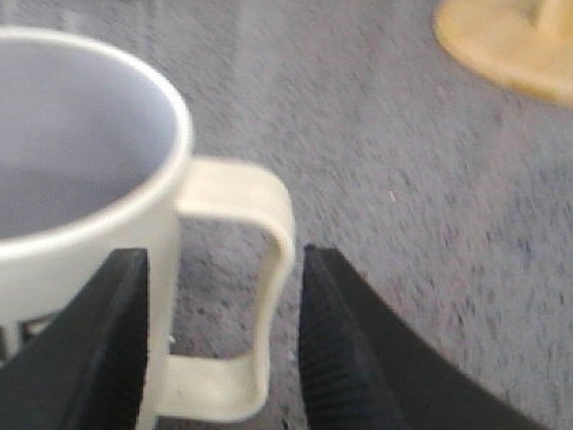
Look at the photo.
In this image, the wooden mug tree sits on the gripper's right.
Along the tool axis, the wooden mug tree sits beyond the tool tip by 293mm.
